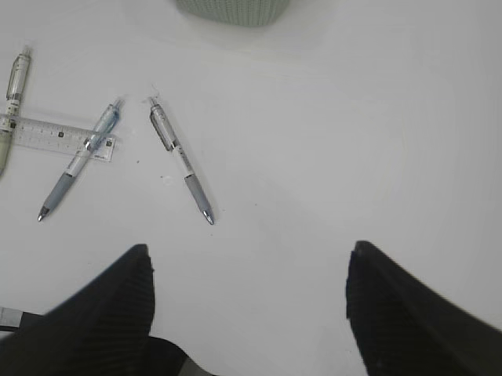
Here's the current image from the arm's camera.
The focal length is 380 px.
The TCP must translate sideways to align with the white-grey pen seen at (181, 160), by 6cm to the left.
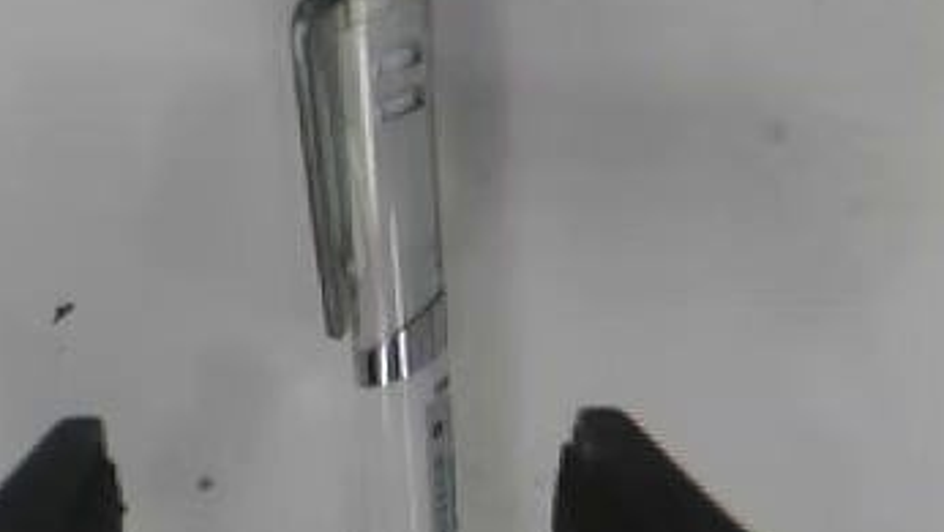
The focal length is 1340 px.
The TCP must translate sideways to align with the grey-gripped pen seen at (399, 470), by 1cm to the right.
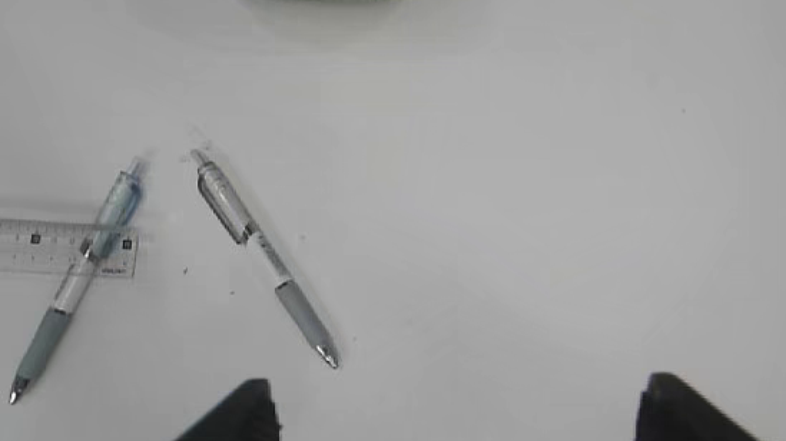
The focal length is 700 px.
The TCP must translate sideways to align with the grey pen seen at (265, 262), by 10cm to the left.
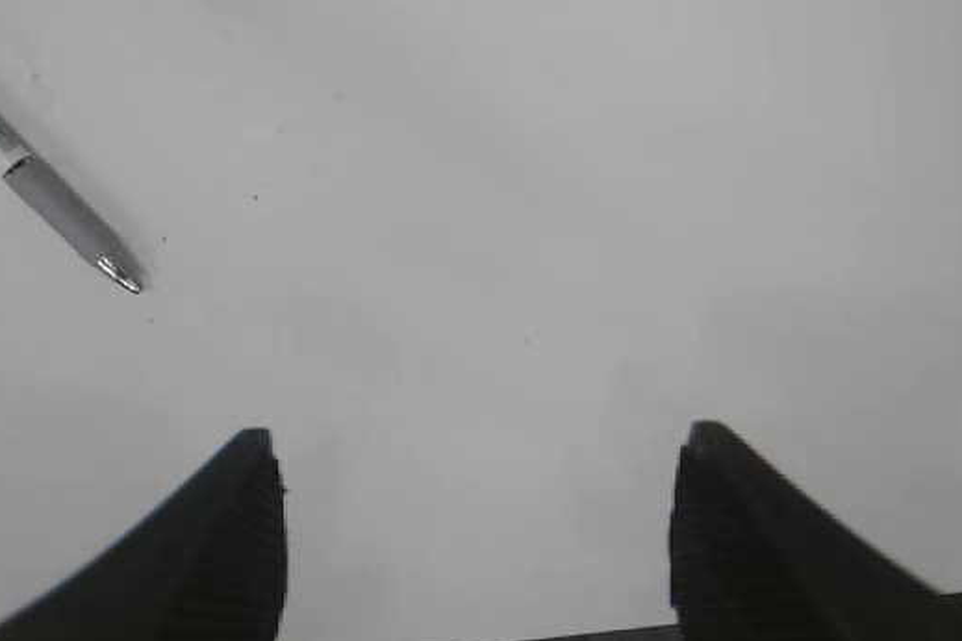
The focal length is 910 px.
The TCP must translate sideways to align with the pen seen at (43, 197), by 14cm to the left.
